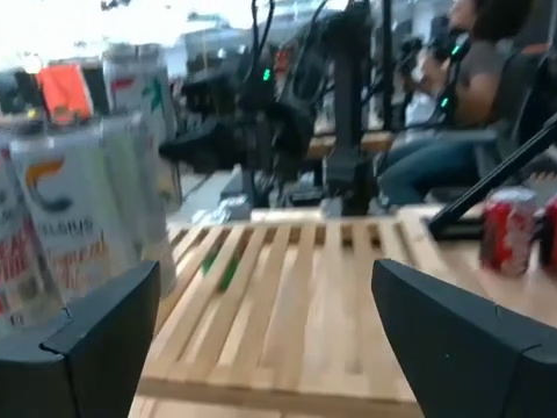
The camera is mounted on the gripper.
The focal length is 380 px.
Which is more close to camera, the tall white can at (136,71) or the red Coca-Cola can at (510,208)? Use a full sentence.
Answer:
Out of the tall white can at (136,71) and the red Coca-Cola can at (510,208), closest to the camera is the tall white can.
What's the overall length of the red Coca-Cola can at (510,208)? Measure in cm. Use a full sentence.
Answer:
In the real world, the longest dimension of the red Coca-Cola can at (510,208) is about 13.0 cm.
